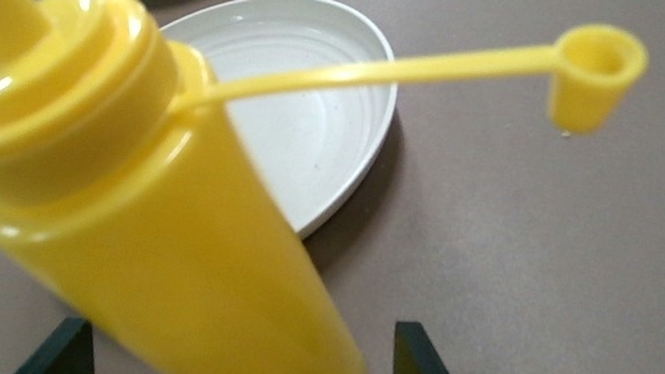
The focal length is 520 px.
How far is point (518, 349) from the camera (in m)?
0.162
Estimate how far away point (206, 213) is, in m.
0.077
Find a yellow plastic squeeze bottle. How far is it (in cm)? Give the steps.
Location: (133, 202)
Endpoints: (8, 253), (176, 43)
Apparent span = sqrt((176 - 8)^2 + (253 - 43)^2) = 269 px
True span: about 3.9 cm
Distance = focal length * true span / apparent span = 520 * 3.9 / 269 = 7.5 cm
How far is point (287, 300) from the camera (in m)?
0.102
